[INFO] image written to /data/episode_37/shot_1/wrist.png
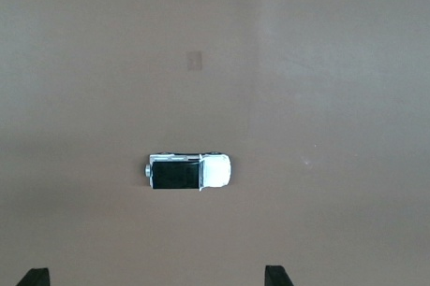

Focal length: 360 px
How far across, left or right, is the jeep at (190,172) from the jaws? Something like 2.1 cm to the right.
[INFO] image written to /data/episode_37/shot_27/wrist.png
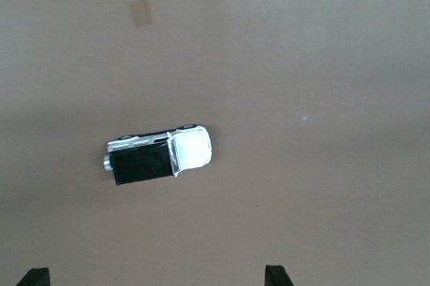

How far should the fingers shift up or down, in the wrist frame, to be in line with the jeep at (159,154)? A correction of 1.8 cm up.
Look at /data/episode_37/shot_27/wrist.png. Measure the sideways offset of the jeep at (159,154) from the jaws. It's 1.7 cm to the left.
